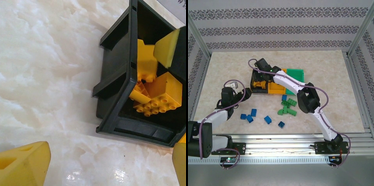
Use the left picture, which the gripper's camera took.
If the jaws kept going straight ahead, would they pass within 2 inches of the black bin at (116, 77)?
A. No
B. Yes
B
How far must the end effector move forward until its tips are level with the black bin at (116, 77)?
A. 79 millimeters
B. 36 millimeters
A
